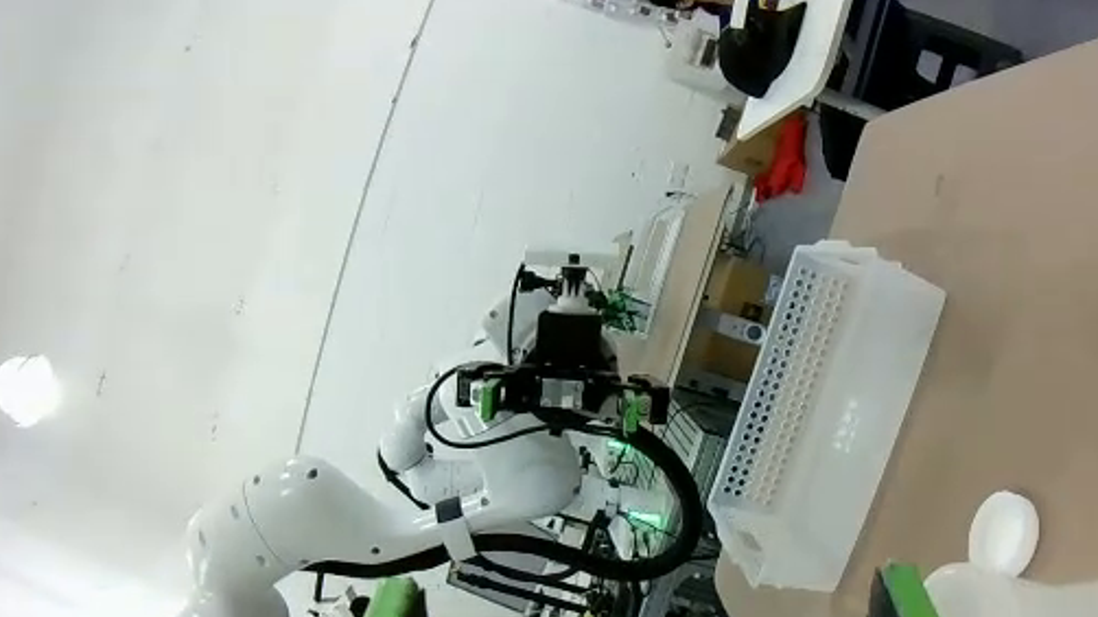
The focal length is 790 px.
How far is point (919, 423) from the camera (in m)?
0.582
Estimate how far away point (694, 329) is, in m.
1.659
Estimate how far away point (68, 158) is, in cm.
354.2
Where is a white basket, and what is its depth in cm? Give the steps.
Pixel: (856, 320)
Edge pixels: (764, 582), (877, 255)
Apparent size = sqrt((877 - 764)**2 + (582 - 255)**2) = 346 px
Actual size ~ 27.5 cm
Depth = focal length * actual size / apparent size = 790 * 27.5 / 346 = 62.8 cm
